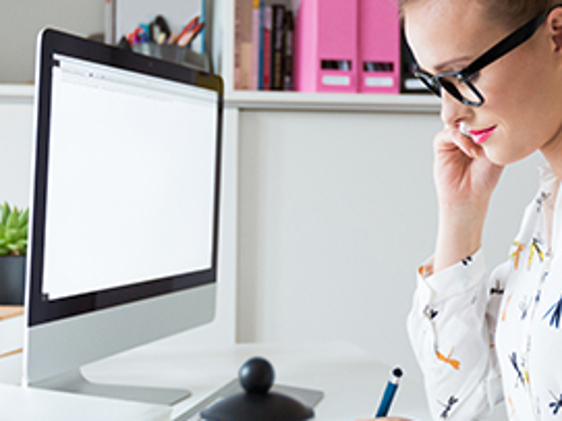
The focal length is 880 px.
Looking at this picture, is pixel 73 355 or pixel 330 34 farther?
pixel 330 34

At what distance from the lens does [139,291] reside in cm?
120

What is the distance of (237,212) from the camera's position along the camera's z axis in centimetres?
213

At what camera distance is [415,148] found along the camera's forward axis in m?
2.18

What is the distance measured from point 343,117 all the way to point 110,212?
112 cm

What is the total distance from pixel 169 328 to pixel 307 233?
907 mm

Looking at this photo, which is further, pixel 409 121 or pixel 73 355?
pixel 409 121

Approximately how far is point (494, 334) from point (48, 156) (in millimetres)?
663

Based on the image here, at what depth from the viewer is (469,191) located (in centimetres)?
129

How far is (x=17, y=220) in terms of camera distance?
1.33 meters

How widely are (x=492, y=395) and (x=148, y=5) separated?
1.58 m

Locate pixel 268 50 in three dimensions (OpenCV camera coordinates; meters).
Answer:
(-0.03, -0.41, 2.21)

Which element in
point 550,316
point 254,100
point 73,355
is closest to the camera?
point 550,316

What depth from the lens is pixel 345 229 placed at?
2171 millimetres

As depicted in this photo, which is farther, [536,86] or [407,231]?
[407,231]

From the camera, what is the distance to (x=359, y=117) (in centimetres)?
216

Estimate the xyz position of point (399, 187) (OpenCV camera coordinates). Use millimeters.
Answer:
(295, -57, 2175)

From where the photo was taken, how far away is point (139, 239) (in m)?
1.19

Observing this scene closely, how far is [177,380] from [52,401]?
281mm

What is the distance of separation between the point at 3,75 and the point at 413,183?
114cm

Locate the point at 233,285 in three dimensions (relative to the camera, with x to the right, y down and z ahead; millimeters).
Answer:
(-111, 175, 2122)

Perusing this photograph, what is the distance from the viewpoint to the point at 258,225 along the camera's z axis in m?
2.15

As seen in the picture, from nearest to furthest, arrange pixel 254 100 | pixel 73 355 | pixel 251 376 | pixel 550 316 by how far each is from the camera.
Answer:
pixel 251 376, pixel 550 316, pixel 73 355, pixel 254 100
